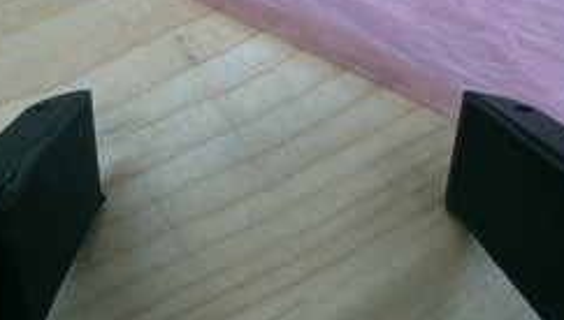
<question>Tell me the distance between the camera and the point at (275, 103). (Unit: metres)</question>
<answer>0.113 meters</answer>
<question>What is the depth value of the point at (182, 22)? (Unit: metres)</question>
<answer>0.119 meters</answer>
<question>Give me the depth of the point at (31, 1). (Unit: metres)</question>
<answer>0.117 meters</answer>
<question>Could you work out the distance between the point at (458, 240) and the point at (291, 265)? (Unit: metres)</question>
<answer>0.034 meters</answer>
